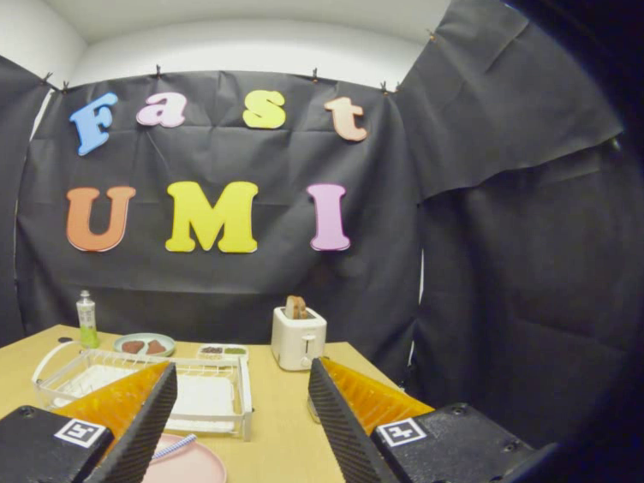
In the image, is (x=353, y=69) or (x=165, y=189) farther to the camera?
(x=353, y=69)

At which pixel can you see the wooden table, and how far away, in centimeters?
(281, 453), 31.4 centimeters

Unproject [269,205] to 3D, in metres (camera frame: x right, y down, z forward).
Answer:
(-0.199, -0.158, 1.044)

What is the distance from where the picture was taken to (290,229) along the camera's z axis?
3.459ft

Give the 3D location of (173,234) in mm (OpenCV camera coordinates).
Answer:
(-540, -36, 909)

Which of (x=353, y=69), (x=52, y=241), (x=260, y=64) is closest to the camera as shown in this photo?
(x=52, y=241)

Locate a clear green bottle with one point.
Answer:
(86, 320)

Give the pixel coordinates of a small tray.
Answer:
[221,352]

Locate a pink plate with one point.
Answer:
(183, 480)

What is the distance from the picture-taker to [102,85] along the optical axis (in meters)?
0.819

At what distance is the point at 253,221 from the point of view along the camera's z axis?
101.2 cm

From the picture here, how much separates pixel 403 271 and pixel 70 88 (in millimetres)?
1960

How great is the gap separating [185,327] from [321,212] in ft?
2.403

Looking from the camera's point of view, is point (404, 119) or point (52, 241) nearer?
point (52, 241)

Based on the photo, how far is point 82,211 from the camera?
30.68 inches

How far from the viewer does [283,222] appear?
1.054m

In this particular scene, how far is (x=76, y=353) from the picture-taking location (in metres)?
0.492

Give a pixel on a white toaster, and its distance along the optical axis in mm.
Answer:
(298, 337), 686 mm

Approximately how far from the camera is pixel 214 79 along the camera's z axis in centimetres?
101.9

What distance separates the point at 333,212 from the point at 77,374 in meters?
1.066

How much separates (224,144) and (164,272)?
63.5cm

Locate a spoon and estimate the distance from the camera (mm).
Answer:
(173, 447), 237 mm

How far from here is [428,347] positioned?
102.3 cm
